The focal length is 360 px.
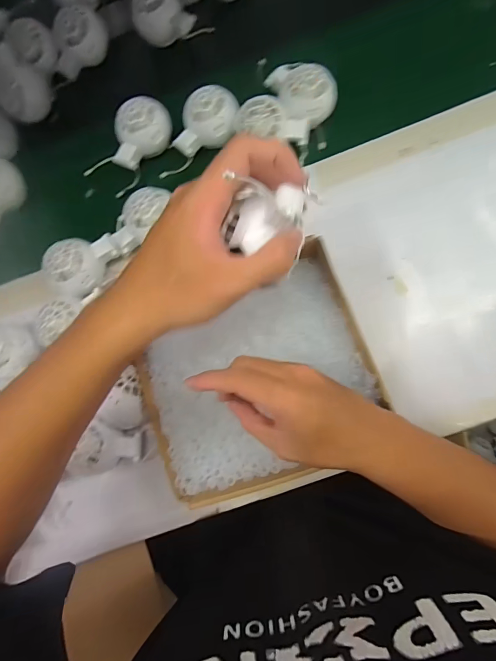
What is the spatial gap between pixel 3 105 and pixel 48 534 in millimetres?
516

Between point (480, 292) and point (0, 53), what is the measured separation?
63.2 cm

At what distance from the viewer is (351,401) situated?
11.06 inches

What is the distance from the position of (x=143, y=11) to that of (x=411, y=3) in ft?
1.232

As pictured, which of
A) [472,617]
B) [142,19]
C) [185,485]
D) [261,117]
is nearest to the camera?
[472,617]

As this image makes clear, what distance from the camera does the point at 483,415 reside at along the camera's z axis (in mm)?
372

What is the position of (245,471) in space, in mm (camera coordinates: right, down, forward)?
(-2, 132, 339)

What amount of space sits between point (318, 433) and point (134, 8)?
55.0cm

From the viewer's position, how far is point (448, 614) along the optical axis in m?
0.210

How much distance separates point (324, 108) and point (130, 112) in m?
0.222

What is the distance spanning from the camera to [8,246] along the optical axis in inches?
18.03

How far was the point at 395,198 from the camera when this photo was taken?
428 millimetres

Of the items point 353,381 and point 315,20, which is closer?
point 353,381

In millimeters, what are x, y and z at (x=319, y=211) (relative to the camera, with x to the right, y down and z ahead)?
(88, -145, 441)

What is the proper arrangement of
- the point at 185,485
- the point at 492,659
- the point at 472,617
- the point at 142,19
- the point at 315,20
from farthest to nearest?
1. the point at 315,20
2. the point at 142,19
3. the point at 185,485
4. the point at 472,617
5. the point at 492,659

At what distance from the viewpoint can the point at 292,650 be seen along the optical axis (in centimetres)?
22.2

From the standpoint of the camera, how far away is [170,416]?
0.359m

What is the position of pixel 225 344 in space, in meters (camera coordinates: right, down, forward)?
(-0.022, 0.013, 0.354)

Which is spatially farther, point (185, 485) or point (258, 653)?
point (185, 485)

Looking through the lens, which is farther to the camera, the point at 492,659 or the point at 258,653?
the point at 258,653

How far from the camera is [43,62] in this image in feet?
1.535

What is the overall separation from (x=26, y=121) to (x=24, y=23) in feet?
0.370

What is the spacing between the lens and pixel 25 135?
454mm
